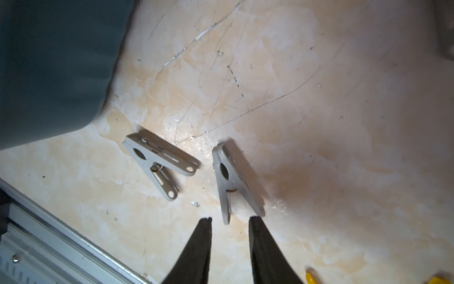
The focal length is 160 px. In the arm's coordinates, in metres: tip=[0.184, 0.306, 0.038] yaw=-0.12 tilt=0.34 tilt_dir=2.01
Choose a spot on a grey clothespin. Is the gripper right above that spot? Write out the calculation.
Grey clothespin: pixel (230, 180)
Spot straight below the gripper: (241, 203)
Error right in the picture ≈ -0.007 m
Error up in the picture ≈ 0.022 m
Picture right, in the arm's axes = (cos(yaw), sin(yaw)) = (cos(-0.12), sin(-0.12)) = (0.993, -0.120)
Picture up, in the arm's axes = (-sin(yaw), cos(yaw)) = (0.120, 0.993)
Move = error right × picture right + error up × picture up = -0.007 × (0.993, -0.120) + 0.022 × (0.120, 0.993) = (-0.004, 0.023) m
Target = tip + move = (0.184, 0.306) + (-0.004, 0.023) = (0.180, 0.329) m
Length of the move = √((-0.004)² + 0.023²) = 0.023 m
Lined up (within 0.02 m)? 0.023 ≥ 0.02, so no
